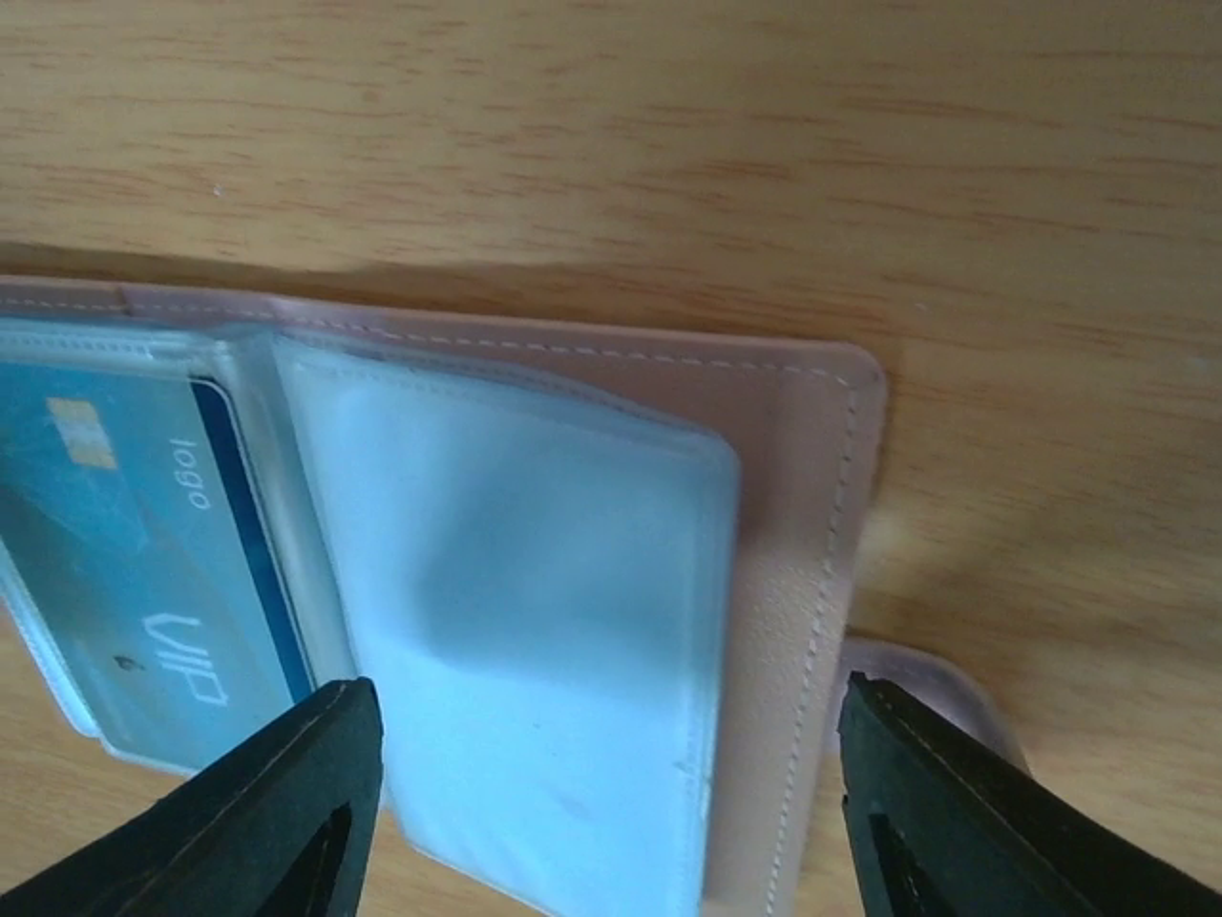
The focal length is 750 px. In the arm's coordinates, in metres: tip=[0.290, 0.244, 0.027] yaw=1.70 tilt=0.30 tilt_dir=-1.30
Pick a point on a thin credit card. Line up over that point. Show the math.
Thin credit card: pixel (134, 535)
Spot straight below the gripper: (629, 672)
Error right in the image: about -0.078 m
Error up in the image: about 0.010 m
Image right, in the arm's axes = (cos(yaw), sin(yaw)) = (cos(1.70), sin(1.70)) = (-0.129, 0.992)
Image up, in the arm's axes = (-sin(yaw), cos(yaw)) = (-0.992, -0.129)
Move = error right * image right + error up * image up = -0.078 * (-0.129, 0.992) + 0.010 * (-0.992, -0.129) = (0.000, -0.079) m
New position = tip + move = (0.290, 0.244) + (0.000, -0.079) = (0.290, 0.165) m
Distance to move = sqrt(0.000^2 + (-0.079)^2) = 0.079 m
Lined up before the move (within 0.02 m)? 0.079 >= 0.02, so no
